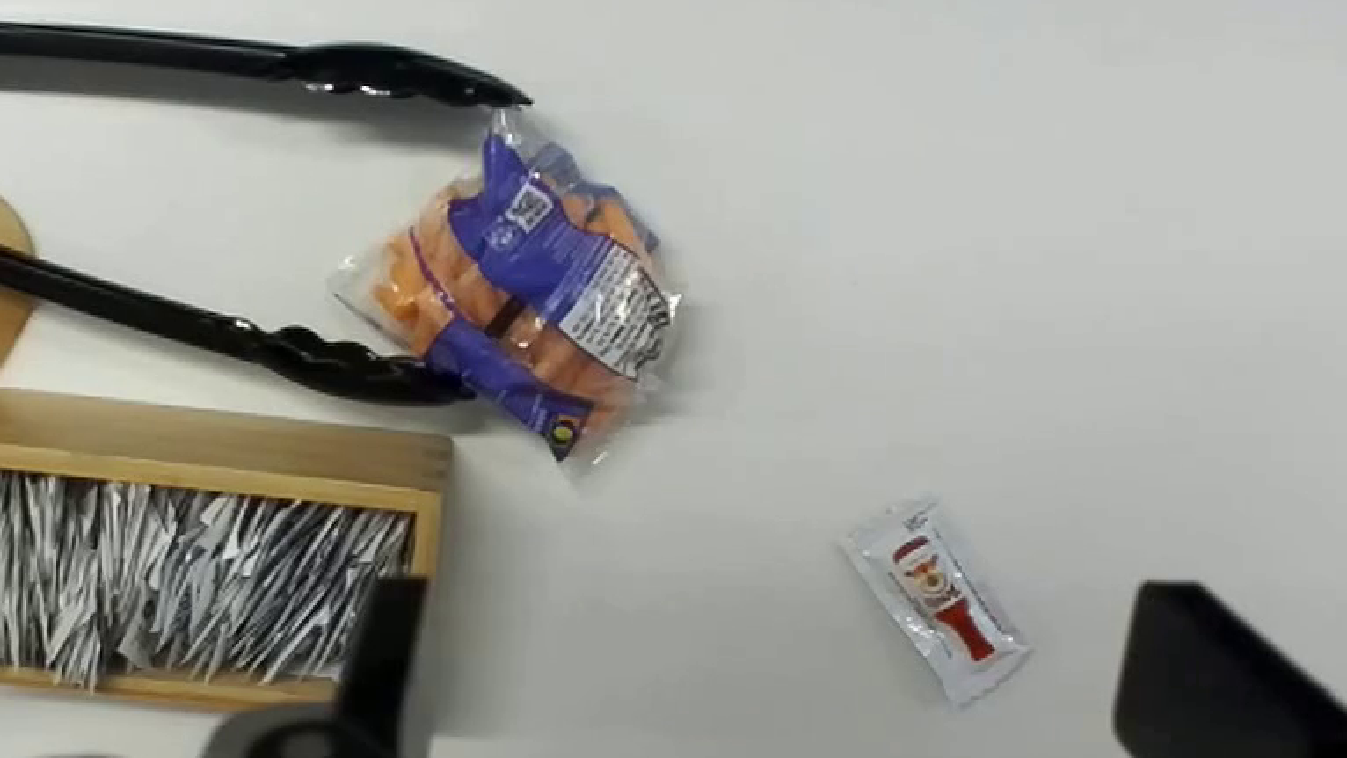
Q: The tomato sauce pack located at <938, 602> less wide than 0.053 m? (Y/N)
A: Y.
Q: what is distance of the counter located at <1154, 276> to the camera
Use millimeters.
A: Roughly 462 mm from the viewpoint.
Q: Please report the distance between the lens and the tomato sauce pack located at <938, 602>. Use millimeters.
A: 507 mm, roughly.
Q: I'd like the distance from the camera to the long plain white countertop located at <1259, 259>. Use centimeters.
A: Roughly 46.0 cm.
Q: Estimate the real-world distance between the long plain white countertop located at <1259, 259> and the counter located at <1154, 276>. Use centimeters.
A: That's roughly 3.7 cm.
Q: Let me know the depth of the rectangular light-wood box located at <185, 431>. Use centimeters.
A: I'd estimate 45.2 cm.
